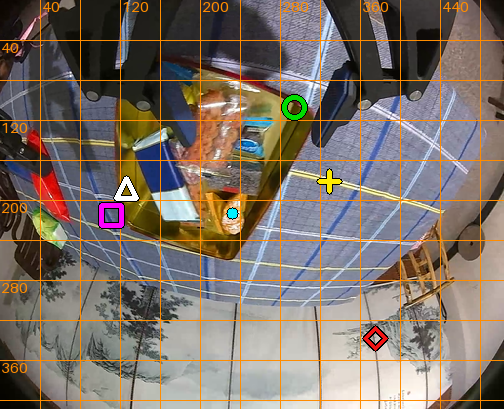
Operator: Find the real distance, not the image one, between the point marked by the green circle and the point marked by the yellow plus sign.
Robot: 110 mm
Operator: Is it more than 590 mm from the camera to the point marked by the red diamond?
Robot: yes
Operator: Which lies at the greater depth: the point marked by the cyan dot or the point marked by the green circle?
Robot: the point marked by the cyan dot
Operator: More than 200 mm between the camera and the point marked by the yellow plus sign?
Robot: yes
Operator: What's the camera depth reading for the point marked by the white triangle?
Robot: 219 mm
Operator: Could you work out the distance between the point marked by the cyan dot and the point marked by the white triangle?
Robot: 147 mm
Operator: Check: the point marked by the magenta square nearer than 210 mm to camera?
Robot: no
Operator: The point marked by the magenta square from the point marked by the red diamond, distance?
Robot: 1604 mm
